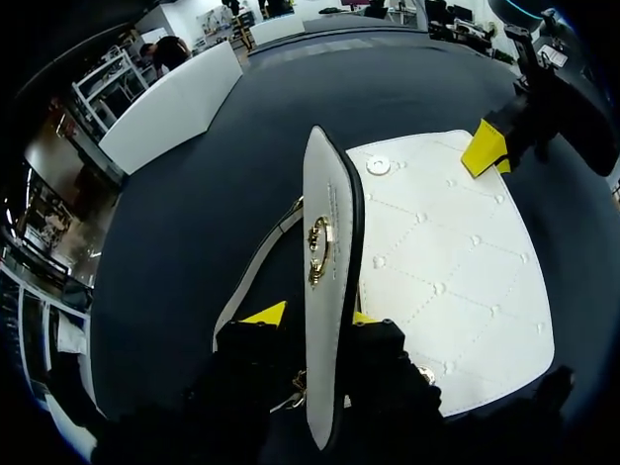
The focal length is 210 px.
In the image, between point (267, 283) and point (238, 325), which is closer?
point (238, 325)

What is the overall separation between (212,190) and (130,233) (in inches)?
8.05

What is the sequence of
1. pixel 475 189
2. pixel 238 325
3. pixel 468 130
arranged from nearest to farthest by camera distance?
pixel 238 325 < pixel 475 189 < pixel 468 130

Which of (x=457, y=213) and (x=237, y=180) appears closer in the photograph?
(x=457, y=213)

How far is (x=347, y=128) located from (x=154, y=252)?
0.316 metres

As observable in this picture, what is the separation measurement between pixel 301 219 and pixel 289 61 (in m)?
0.591

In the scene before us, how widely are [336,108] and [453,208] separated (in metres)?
0.247

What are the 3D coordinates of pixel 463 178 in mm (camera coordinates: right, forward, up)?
(114, 121, 40)

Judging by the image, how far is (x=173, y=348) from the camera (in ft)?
0.535

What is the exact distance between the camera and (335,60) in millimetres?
412

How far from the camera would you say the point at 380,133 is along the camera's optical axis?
0.769ft

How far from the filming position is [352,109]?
0.893ft

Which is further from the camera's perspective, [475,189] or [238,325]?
[475,189]

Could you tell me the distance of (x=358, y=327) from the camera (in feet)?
0.279

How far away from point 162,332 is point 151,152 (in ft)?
1.343

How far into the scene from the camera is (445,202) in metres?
0.121

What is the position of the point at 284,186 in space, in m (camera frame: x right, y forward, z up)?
(-0.028, 0.225, 0.051)

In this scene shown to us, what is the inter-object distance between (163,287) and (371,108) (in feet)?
1.229

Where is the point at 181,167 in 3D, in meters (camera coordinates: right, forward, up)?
(-0.232, 0.314, 0.117)

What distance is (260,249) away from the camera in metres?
0.192

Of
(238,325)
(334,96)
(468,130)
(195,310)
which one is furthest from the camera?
(334,96)

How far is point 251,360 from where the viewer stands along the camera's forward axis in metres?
0.068

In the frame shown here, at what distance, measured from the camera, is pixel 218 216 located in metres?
0.230
